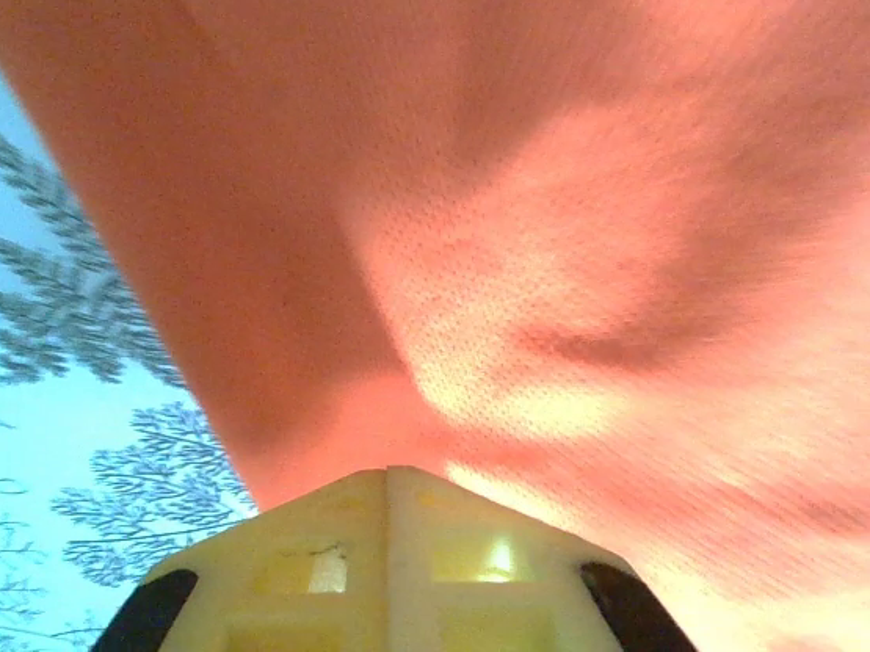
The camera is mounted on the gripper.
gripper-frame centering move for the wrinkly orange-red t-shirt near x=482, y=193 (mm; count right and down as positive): [15, -40]
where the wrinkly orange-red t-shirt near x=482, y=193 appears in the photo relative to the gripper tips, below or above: above
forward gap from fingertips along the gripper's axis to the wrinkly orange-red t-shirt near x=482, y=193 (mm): 28
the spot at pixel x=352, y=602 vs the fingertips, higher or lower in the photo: lower
